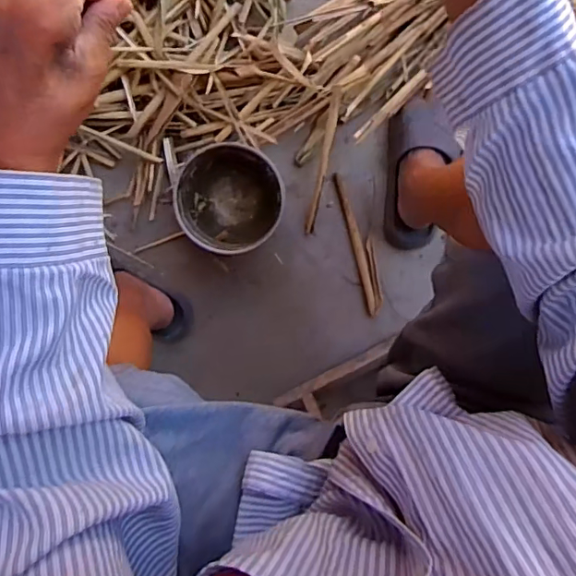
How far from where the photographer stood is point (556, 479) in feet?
0.876

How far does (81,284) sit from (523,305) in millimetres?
298

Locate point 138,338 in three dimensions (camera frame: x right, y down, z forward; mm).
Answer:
(-169, 55, 600)

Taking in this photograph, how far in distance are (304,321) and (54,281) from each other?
0.588 meters

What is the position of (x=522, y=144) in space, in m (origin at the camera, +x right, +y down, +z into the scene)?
(0.144, -0.089, 0.311)

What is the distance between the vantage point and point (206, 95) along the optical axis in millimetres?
760

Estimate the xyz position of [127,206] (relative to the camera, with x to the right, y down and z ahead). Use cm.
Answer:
(-26.0, -13.4, 84.0)

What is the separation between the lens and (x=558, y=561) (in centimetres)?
24.3

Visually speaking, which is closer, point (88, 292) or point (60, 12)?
point (60, 12)

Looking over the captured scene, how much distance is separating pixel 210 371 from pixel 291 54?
1.716 feet

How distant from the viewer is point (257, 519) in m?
0.463

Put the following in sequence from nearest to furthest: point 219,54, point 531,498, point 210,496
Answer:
point 531,498, point 210,496, point 219,54

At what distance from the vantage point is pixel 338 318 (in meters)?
0.886

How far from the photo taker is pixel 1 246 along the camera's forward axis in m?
0.304

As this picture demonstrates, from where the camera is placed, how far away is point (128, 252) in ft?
2.784

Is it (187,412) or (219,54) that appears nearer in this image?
(187,412)

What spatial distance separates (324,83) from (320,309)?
1.195 ft

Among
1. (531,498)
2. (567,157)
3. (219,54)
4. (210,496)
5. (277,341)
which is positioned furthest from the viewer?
(277,341)

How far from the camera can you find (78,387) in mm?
335

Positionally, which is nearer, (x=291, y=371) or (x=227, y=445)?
(x=227, y=445)

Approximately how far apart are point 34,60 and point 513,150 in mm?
286

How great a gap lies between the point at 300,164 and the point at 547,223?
0.531 m

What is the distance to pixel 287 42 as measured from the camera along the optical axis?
2.440 feet
